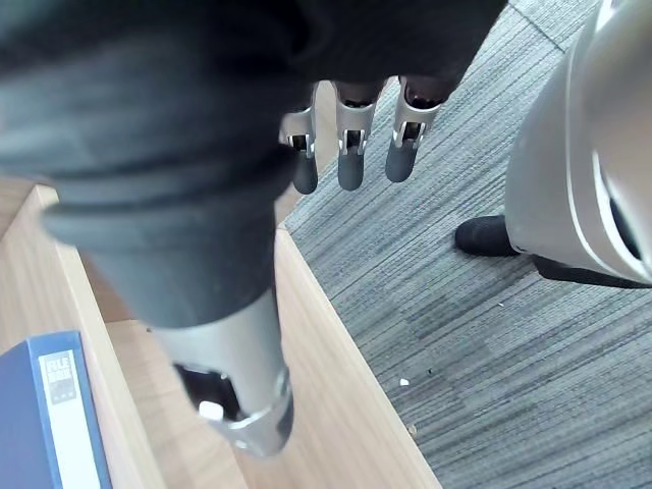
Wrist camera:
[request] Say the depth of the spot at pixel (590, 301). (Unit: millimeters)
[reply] 473 millimeters
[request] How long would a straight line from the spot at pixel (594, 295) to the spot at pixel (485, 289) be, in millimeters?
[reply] 150 millimeters
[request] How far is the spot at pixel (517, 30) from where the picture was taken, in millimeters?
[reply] 520 millimeters
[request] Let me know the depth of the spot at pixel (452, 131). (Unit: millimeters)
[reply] 564 millimeters
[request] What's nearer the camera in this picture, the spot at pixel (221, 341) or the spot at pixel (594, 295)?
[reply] the spot at pixel (221, 341)
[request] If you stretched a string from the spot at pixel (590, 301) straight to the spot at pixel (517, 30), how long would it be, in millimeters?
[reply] 467 millimeters
